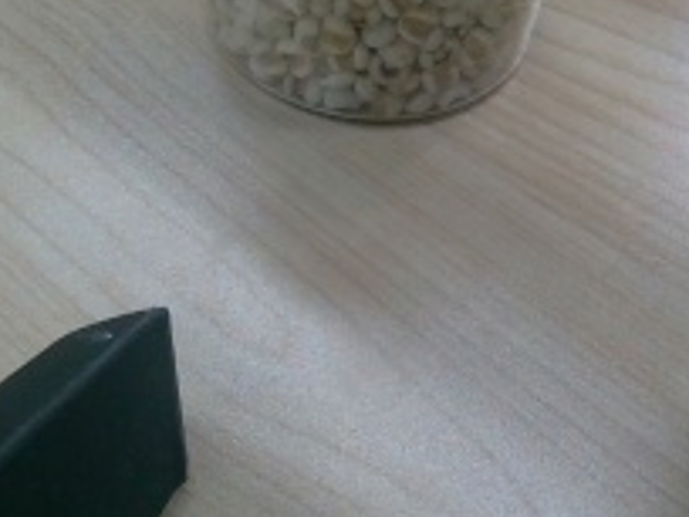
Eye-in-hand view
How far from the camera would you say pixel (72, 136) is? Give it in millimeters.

Approx. 135 mm

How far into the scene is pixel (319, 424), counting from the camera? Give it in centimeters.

Approx. 10.8 cm

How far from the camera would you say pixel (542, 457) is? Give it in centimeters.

Approx. 10.6 cm

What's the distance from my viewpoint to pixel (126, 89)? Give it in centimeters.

Approx. 14.1 cm

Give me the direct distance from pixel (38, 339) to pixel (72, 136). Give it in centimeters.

Approx. 3.8 cm

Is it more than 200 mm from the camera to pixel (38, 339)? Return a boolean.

False

